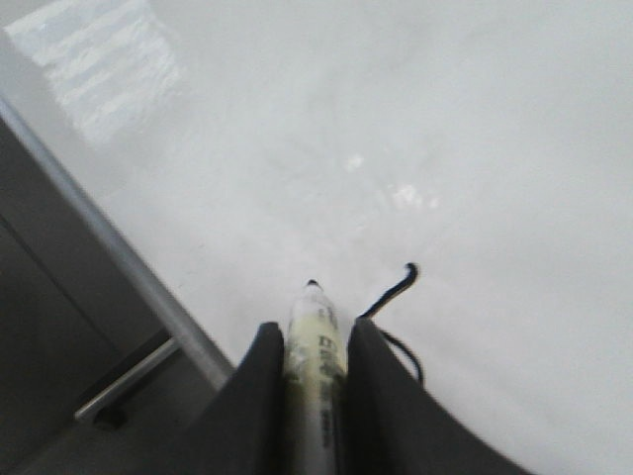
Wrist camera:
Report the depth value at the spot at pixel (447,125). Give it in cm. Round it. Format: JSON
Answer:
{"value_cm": 21}
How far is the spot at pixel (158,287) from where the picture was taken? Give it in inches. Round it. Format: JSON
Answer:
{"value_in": 13}
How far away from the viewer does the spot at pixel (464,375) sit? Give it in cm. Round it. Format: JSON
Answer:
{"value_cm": 20}
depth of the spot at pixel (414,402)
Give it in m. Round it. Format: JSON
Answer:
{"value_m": 0.08}
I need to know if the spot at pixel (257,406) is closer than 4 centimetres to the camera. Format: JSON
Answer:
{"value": false}
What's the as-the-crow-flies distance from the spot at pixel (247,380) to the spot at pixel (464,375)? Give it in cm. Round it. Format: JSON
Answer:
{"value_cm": 14}
